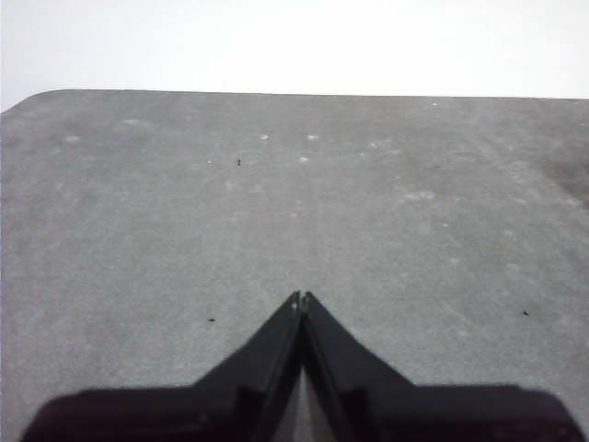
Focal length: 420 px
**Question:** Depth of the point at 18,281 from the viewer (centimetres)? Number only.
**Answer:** 30.2

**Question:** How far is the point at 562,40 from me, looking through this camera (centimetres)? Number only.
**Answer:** 69.2

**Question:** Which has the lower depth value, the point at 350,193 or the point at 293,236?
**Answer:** point at 293,236

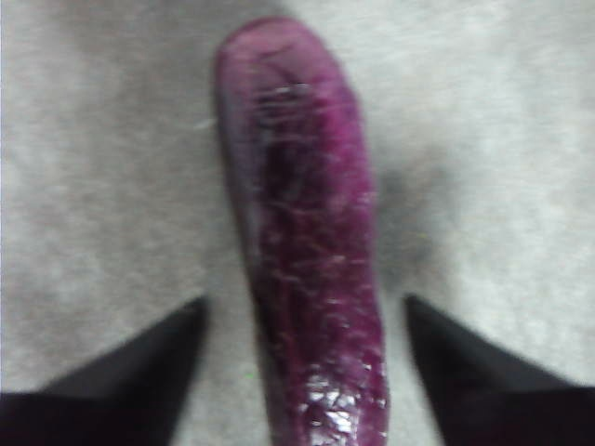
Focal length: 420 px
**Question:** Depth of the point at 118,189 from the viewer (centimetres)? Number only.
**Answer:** 13.8

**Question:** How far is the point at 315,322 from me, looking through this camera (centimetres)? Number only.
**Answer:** 11.3

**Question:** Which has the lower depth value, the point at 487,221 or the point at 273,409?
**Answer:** point at 273,409

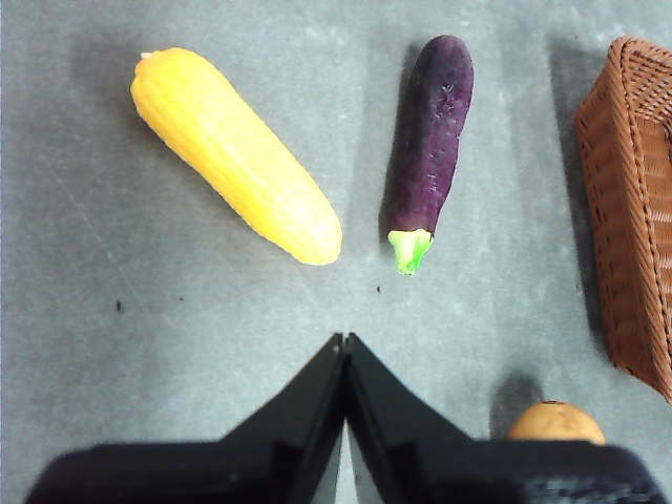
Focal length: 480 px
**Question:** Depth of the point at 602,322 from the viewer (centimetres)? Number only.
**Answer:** 39.2

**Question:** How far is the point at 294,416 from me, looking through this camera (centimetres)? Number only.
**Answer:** 8.7

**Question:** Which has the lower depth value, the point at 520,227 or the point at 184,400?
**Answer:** point at 184,400

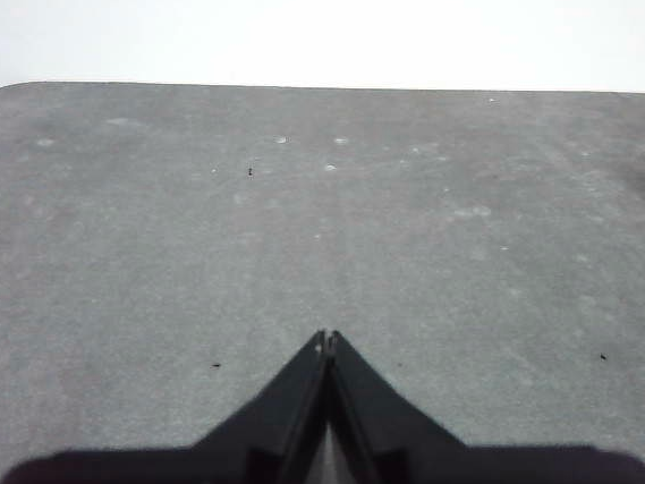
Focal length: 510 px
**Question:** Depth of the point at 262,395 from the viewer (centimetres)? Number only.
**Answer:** 9.6

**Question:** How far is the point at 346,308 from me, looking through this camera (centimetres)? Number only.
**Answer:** 32.2

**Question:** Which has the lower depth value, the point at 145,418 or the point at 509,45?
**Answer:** point at 145,418

